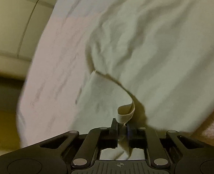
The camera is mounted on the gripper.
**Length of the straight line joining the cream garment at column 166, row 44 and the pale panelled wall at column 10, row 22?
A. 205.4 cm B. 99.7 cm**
A.

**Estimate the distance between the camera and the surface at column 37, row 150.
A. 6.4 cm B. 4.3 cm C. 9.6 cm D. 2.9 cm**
A.

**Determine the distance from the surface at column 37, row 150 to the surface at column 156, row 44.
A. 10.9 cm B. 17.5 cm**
B.

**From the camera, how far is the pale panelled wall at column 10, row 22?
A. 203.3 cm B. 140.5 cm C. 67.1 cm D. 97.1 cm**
B.

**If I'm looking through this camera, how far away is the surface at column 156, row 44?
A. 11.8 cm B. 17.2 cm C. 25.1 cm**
B.

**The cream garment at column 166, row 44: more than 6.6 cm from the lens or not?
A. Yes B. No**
A.

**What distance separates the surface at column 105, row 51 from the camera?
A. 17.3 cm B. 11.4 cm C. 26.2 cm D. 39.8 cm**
C.

